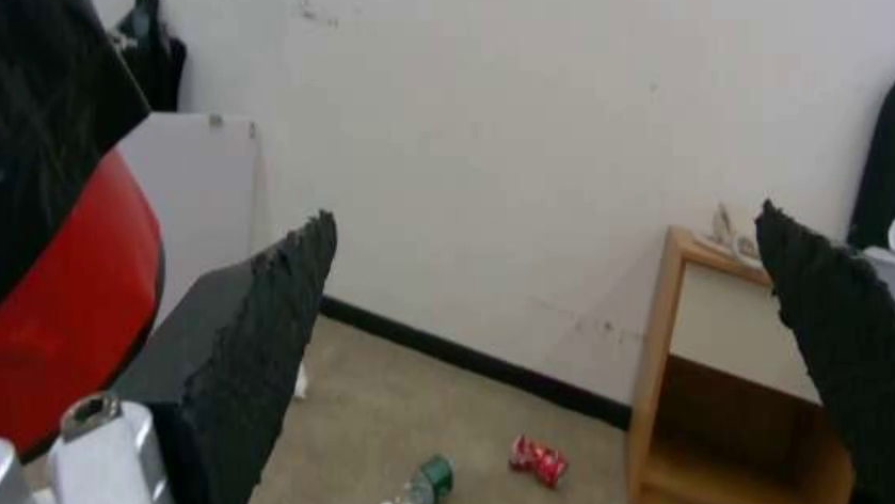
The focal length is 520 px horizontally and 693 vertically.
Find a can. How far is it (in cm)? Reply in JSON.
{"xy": [539, 460], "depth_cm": 113.7}
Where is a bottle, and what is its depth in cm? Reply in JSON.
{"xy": [417, 491], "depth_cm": 94.3}
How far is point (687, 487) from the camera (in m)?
1.129
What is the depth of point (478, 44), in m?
1.431
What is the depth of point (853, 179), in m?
1.272
